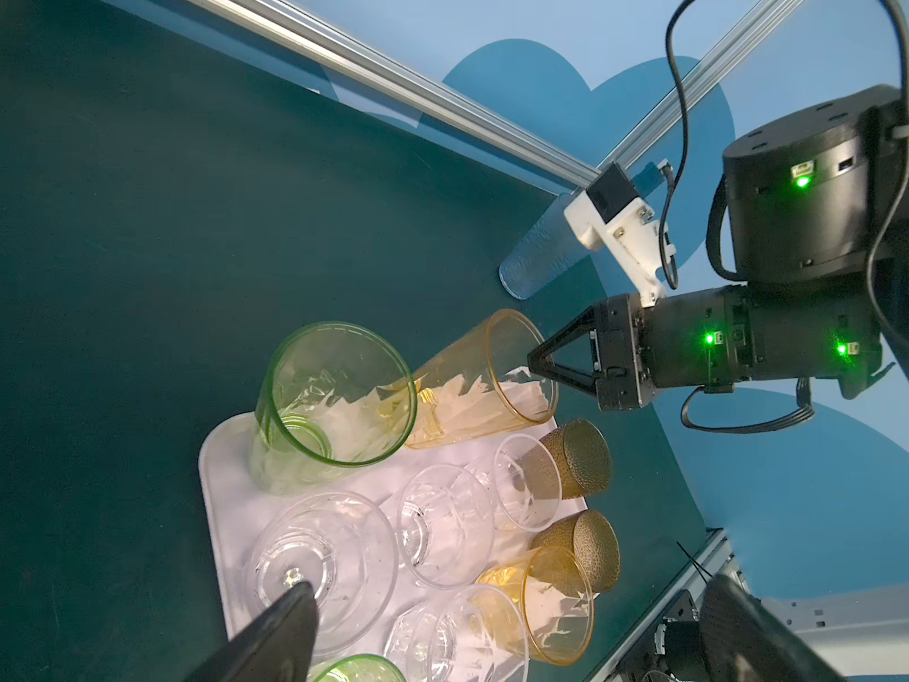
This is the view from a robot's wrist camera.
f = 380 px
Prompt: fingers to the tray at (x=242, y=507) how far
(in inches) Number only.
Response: 10.5

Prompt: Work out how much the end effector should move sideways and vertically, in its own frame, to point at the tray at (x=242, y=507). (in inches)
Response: 7.6 to the left and 4.8 down

